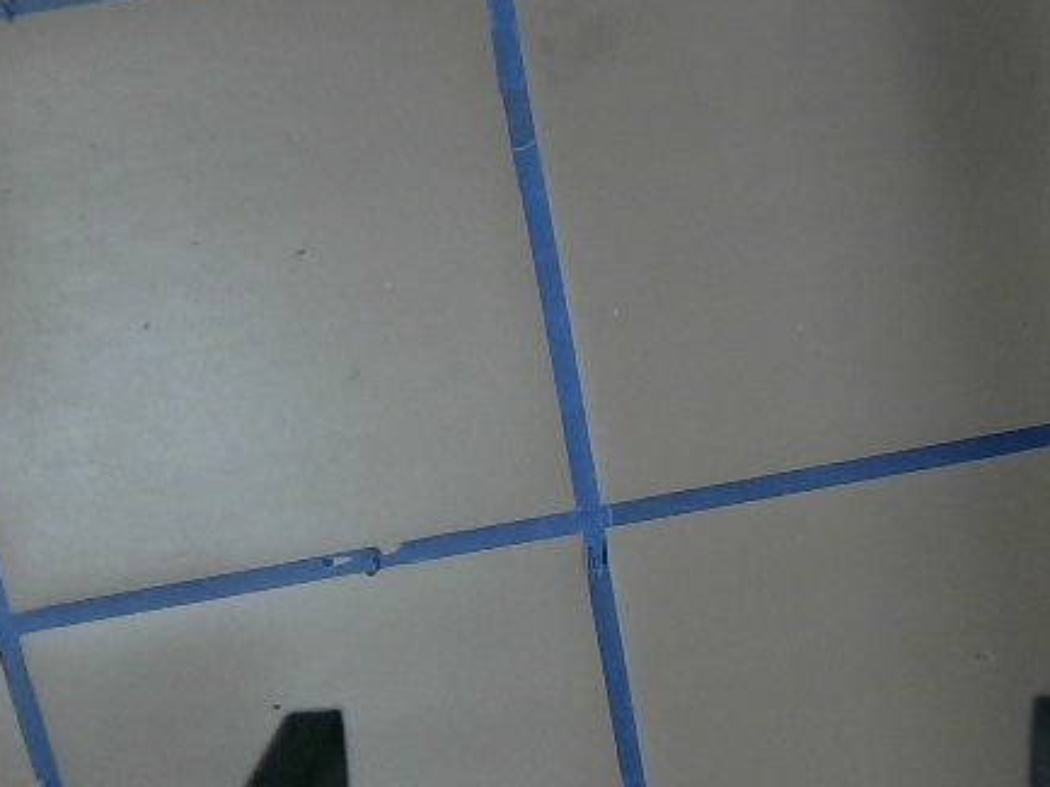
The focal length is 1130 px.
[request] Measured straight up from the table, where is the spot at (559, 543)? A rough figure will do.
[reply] 0 millimetres.
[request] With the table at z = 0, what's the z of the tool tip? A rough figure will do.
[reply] 299 millimetres.
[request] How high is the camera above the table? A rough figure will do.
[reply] 443 millimetres.
